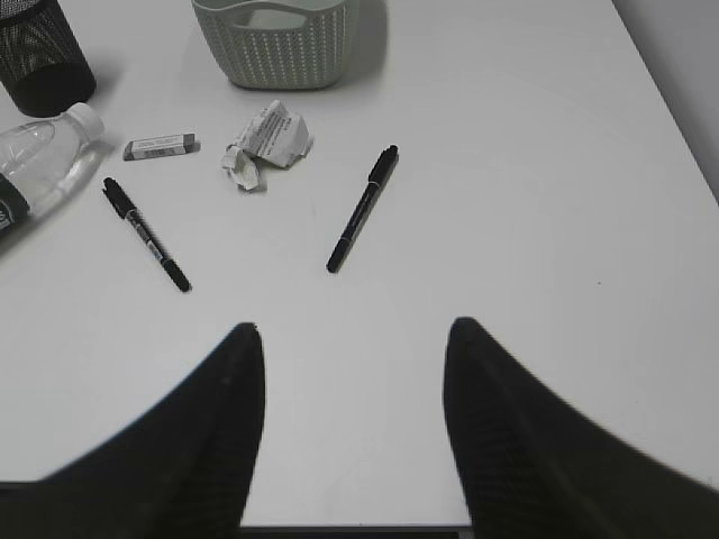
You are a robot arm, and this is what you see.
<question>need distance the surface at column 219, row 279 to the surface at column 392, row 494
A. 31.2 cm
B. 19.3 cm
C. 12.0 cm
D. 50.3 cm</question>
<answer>B.</answer>
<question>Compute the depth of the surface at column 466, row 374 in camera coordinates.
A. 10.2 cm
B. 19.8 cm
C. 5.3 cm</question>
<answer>A.</answer>
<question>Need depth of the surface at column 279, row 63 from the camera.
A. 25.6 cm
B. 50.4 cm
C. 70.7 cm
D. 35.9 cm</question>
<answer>B.</answer>
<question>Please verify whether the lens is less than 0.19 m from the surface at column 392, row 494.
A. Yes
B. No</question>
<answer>B.</answer>
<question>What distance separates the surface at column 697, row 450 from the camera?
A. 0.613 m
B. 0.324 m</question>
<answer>B.</answer>
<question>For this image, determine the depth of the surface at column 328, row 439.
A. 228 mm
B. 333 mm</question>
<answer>B.</answer>
